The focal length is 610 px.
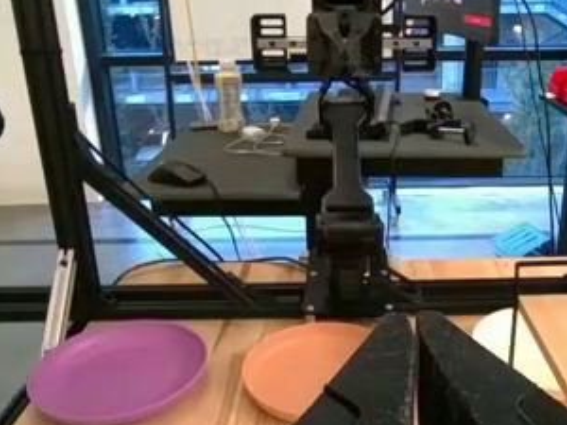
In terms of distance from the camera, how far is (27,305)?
0.893m

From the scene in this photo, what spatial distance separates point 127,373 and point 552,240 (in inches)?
96.26

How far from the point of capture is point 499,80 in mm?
3431

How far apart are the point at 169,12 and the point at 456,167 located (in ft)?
8.158

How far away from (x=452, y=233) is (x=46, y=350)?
2503 millimetres

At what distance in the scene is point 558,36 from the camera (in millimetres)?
3404

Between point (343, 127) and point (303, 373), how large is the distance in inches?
13.66

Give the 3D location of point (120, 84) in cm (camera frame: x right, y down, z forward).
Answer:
(-91.9, -73.4, 367.1)

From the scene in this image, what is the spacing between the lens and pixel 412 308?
0.836m

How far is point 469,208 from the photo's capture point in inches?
129.91

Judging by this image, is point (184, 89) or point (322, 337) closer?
point (322, 337)

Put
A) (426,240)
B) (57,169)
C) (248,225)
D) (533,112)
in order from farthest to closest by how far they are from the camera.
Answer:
(533,112)
(426,240)
(248,225)
(57,169)

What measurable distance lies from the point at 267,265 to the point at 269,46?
46.0 cm

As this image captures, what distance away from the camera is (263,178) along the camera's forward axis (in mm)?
1240

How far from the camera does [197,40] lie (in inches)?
126.84

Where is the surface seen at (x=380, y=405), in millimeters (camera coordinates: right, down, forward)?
(11, 22, 68)

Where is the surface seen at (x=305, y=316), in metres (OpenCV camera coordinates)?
(0.032, 0.142, 0.836)

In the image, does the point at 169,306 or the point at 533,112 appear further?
the point at 533,112

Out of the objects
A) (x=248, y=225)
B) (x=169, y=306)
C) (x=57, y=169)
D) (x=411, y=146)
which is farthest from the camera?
(x=248, y=225)

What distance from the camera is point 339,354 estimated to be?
755mm

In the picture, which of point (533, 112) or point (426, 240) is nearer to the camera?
point (426, 240)

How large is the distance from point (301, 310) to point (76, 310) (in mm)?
299

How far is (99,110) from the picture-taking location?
3724mm
